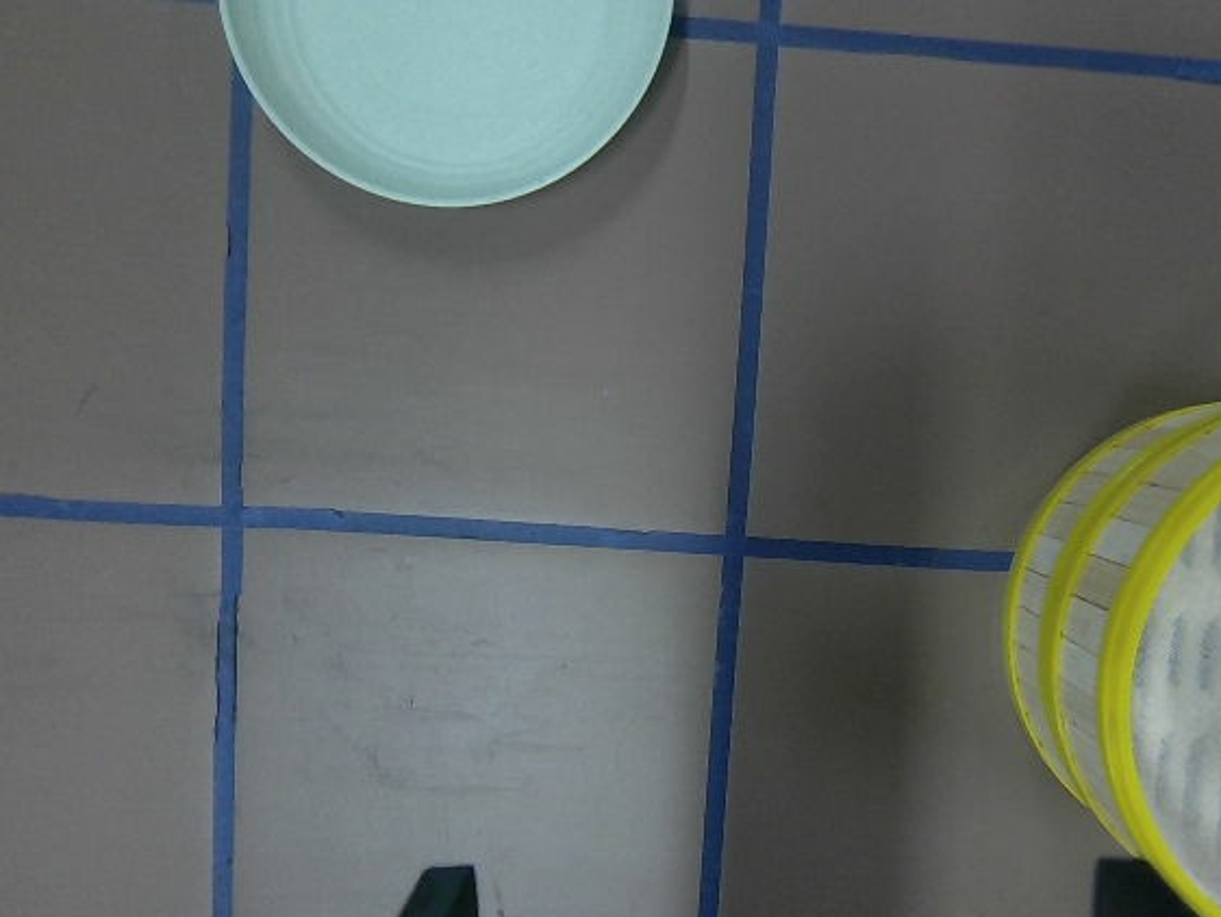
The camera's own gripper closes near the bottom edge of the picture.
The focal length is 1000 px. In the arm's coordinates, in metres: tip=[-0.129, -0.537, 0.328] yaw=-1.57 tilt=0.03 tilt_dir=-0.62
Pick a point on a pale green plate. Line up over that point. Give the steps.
Pale green plate: pixel (437, 103)
Where the gripper would land: (716, 586)
Offset right in the image ≈ -0.127 m
Offset up in the image ≈ 0.227 m
Image right, in the arm's axes = (cos(yaw), sin(yaw)) = (cos(-1.57), sin(-1.57)) = (0.001, -1.000)
Image up, in the arm's axes = (-sin(yaw), cos(yaw)) = (1.000, 0.001)
Move = offset right × image right + offset up × image up = -0.127 × (0.001, -1.000) + 0.227 × (1.000, 0.001) = (0.227, 0.127) m
Target = tip + move = (-0.129, -0.537) + (0.227, 0.127) = (0.098, -0.410) m
Length of the move = √(0.227² + 0.127²) = 0.260 m
Lined up before the move (within 0.02 m)? 0.260 ≥ 0.02, so no
